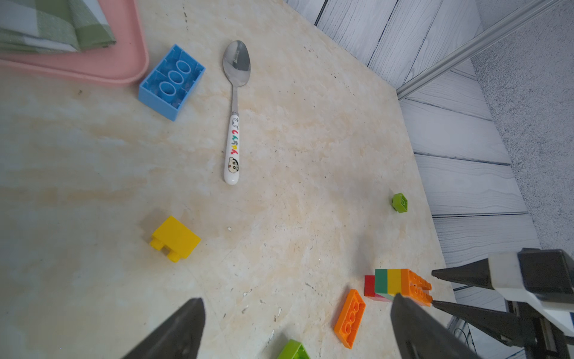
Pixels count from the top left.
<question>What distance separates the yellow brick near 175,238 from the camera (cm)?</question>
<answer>16.6 cm</answer>
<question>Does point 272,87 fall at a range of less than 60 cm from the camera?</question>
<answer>yes</answer>
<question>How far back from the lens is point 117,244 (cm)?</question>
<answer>15.3 cm</answer>
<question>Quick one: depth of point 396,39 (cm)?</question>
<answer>56.2 cm</answer>
